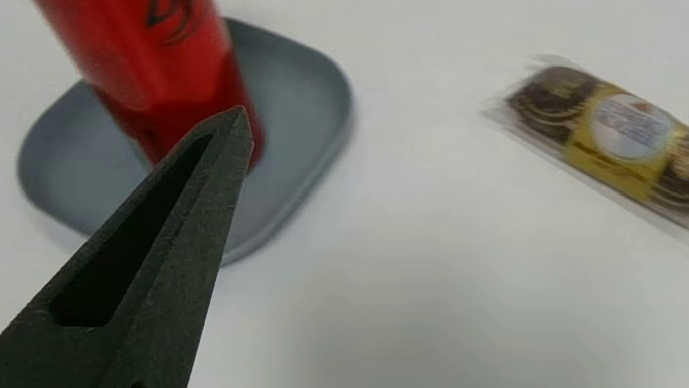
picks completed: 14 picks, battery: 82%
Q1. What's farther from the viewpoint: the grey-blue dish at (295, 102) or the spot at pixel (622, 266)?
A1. The grey-blue dish at (295, 102).

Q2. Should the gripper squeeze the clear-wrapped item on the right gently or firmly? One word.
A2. Gently

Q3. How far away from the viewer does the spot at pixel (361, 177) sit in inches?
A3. 12.5 inches.

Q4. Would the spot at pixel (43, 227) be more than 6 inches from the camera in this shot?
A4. Yep.

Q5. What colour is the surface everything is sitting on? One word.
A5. White

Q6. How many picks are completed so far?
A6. 14 picks have been completed.

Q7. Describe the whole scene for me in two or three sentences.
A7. A red cylindrical item, probably a can, stands on a grey-blue dish on a white surface. A packaged item in clear wrap with a brown and yellow design lies off to the right. A dark gripper finger reaches in from the lower left, and the image is a bit blurry.

